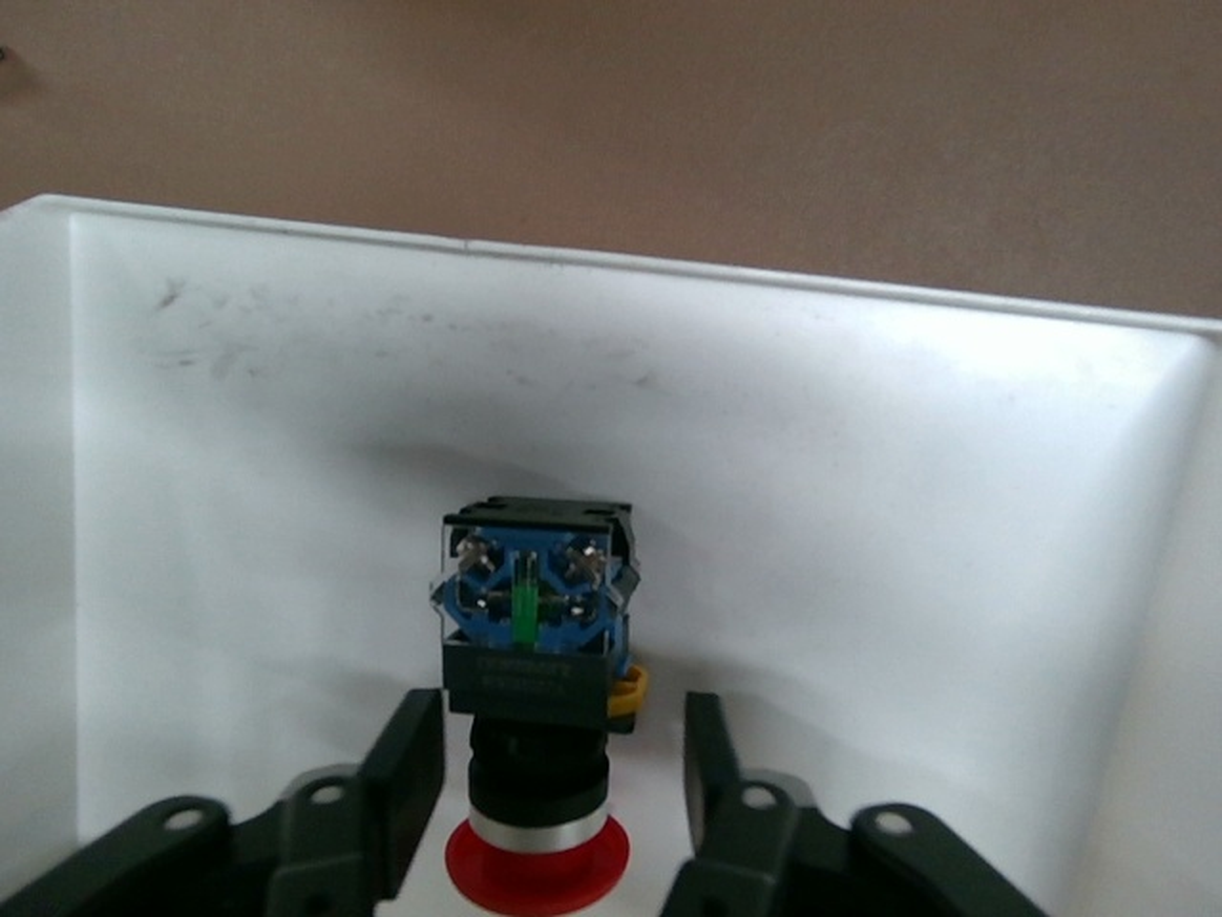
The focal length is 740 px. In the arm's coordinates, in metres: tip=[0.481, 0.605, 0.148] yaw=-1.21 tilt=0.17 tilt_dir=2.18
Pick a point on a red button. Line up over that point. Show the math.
Red button: at (537, 661)
Spot straight below the gripper: (567, 730)
Gap right in the image ≈ 0.000 m
Gap up in the image ≈ 0.027 m
Image right, in the arm's axes = (cos(yaw), sin(yaw)) = (cos(-1.21), sin(-1.21)) = (0.353, -0.936)
Image up, in the arm's axes = (-sin(yaw), cos(yaw)) = (0.936, 0.353)
Move = gap right · image right + gap up · image up = 0.000 · (0.353, -0.936) + 0.027 · (0.936, 0.353) = (0.025, 0.010) m
New position = tip + move = (0.481, 0.605) + (0.025, 0.010) = (0.506, 0.615) m
Distance to move = √(0.025² + 0.010²) = 0.027 m
Lined up already (within 0.02 m)? 0.027 ≥ 0.02, so no
